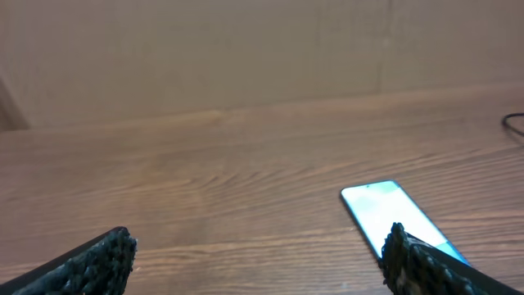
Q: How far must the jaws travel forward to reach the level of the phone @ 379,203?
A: That'd be 18.3 centimeters.
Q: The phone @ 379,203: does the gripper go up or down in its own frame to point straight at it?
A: The gripper should go down.
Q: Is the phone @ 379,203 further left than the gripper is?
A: nope
